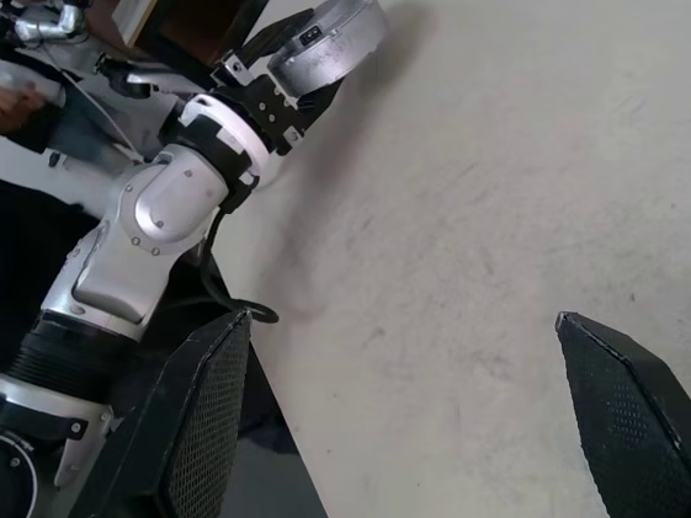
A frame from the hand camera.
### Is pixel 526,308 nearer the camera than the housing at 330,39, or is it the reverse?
I'd say pixel 526,308.

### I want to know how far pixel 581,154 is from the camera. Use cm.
About 20.3 centimeters.

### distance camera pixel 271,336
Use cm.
I'd say 33.7 centimeters.

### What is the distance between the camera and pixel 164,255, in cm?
Roughly 29.1 centimeters.

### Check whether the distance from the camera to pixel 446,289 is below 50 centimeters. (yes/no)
yes

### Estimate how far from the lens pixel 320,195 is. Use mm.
Somewhere near 346 millimeters.

